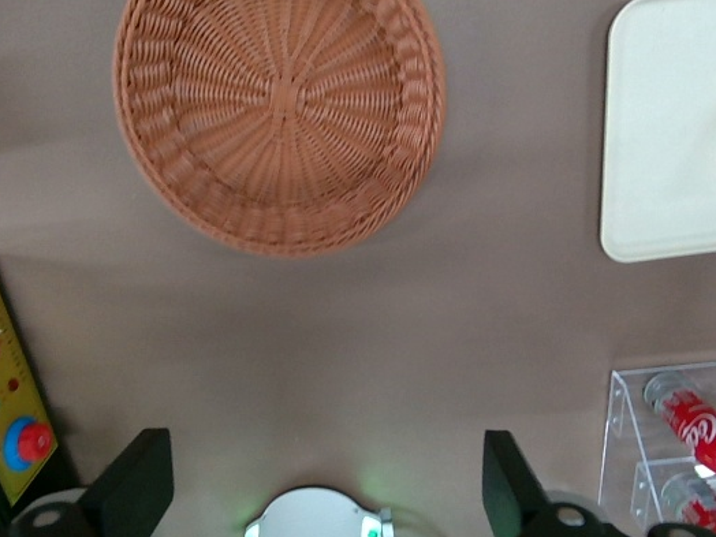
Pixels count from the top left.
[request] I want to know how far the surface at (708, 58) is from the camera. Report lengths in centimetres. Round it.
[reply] 50 centimetres
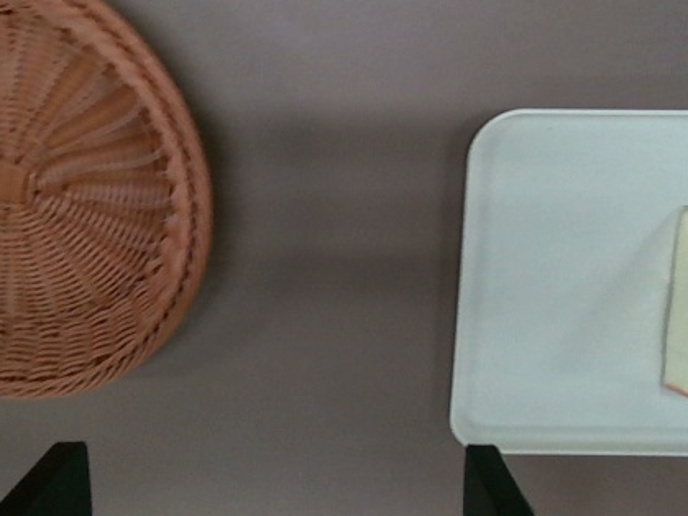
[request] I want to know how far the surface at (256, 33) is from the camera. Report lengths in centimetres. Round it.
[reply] 40 centimetres
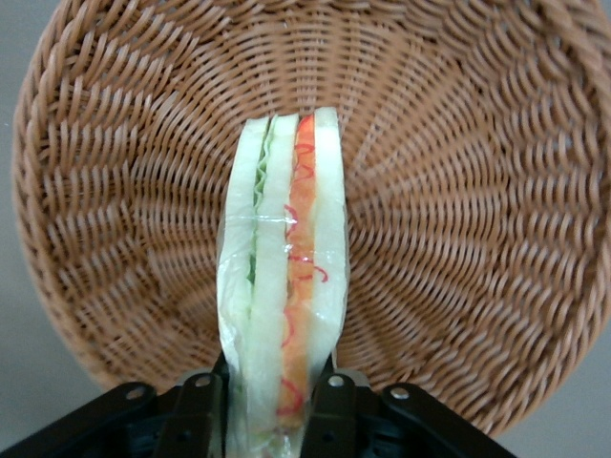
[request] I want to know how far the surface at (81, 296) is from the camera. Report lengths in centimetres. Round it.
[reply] 20 centimetres
